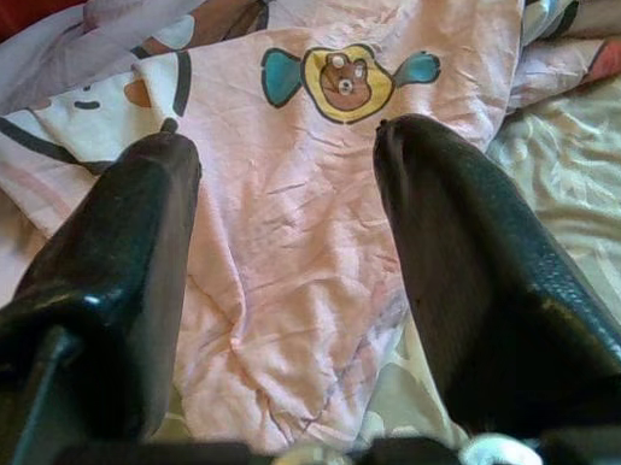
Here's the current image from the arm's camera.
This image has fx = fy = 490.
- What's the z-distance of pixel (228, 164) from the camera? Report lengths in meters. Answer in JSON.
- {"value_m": 0.34}
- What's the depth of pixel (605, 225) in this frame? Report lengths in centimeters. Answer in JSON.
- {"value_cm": 37}
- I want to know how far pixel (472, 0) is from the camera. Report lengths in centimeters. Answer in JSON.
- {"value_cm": 37}
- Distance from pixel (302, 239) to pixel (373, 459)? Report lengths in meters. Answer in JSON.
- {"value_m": 0.28}
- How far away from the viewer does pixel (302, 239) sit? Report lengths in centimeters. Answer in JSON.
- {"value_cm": 33}
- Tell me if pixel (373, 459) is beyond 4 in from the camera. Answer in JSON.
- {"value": false}
